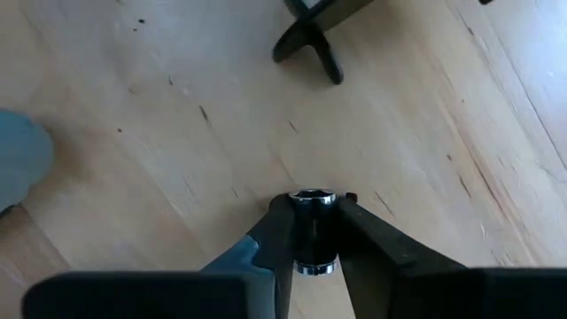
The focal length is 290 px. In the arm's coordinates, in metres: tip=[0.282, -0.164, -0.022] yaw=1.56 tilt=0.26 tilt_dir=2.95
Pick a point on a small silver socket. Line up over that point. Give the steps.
Small silver socket: at (310, 229)
Spot straight below the gripper: (316, 208)
Error right in the image ≈ -0.004 m
Error up in the image ≈ -0.001 m
Image right, in the arm's axes = (cos(yaw), sin(yaw)) = (cos(1.56), sin(1.56)) = (0.011, 1.000)
Image up, in the arm's axes = (-sin(yaw), cos(yaw)) = (-1.000, 0.011)
Move = error right * image right + error up * image up = -0.004 * (0.011, 1.000) + (-0.001) * (-1.000, 0.011) = (0.001, -0.004) m
Goal = tip + move = (0.282, -0.164) + (0.001, -0.004) = (0.283, -0.168) m
Distance to move = sqrt(0.001^2 + (-0.004)^2) = 0.004 m
Lined up before moving (within 0.02 m)? 0.004 < 0.02, so yes
